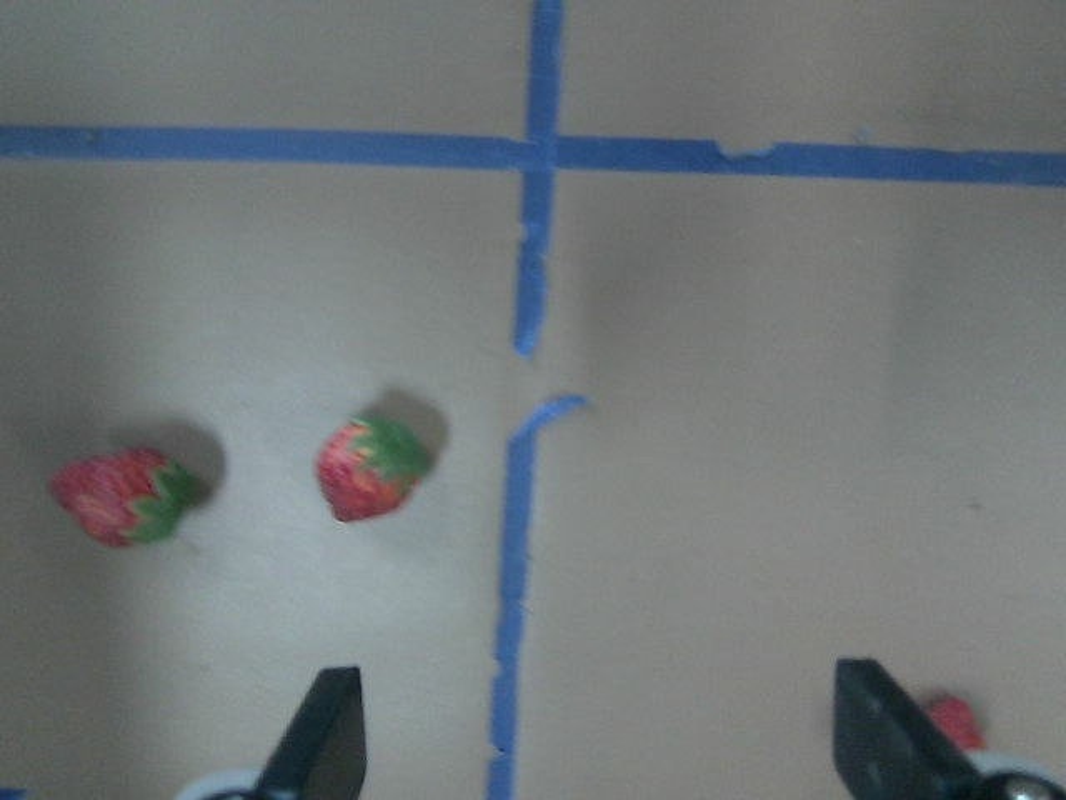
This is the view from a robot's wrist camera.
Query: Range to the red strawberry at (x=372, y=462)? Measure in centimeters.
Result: ~22.8 cm
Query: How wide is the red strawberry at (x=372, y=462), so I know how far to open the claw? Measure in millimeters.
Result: ~32 mm
